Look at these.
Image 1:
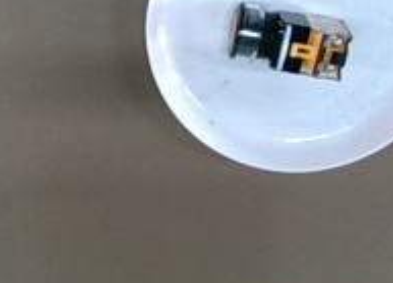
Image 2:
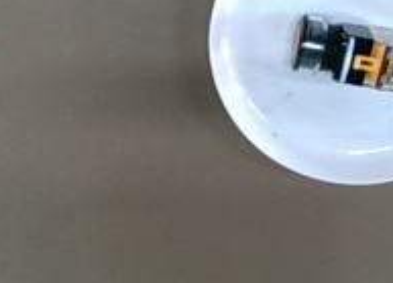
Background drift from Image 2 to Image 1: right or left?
Left
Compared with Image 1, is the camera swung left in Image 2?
Yes
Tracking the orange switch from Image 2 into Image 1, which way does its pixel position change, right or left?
Left
